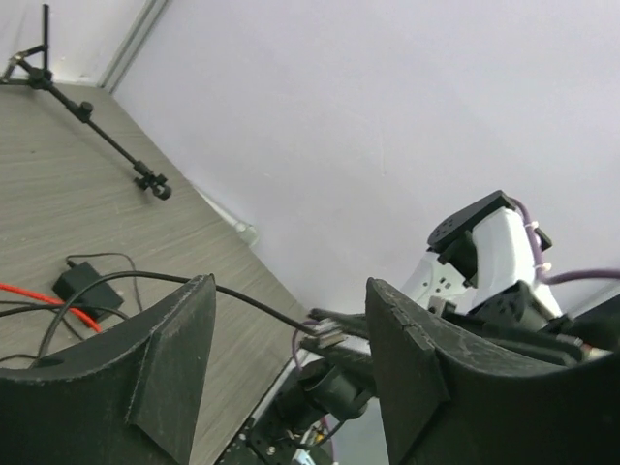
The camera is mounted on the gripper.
In this image, the depth of the point at (354, 409) is roughly 551 mm.
The point at (179, 325) appears at a camera distance of 102 mm.
Between the point at (361, 77) and the point at (85, 203), the one closer to the camera is the point at (85, 203).
The point at (536, 157) has a depth from the camera of 732 mm.
Judging by eye, the point at (65, 46) is 794 mm from the camera.
Seen from the camera, the point at (335, 49) lies at a depth of 793 mm.
